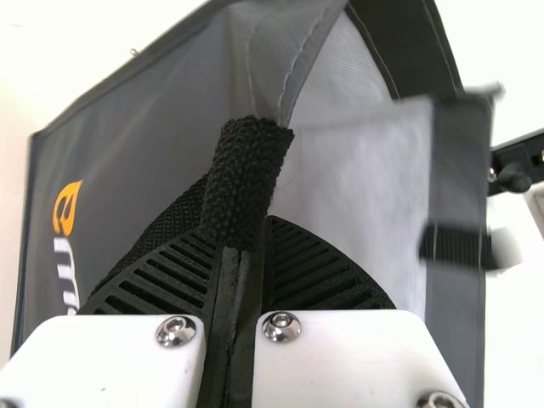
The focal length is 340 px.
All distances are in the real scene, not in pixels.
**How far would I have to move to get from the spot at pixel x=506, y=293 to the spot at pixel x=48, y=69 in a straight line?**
74.5 cm

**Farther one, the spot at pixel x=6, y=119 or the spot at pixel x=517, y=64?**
the spot at pixel x=6, y=119

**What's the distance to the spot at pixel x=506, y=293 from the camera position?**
46.2 cm

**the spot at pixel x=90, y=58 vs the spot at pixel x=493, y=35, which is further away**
the spot at pixel x=90, y=58

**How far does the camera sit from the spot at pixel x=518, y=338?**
43.4 cm

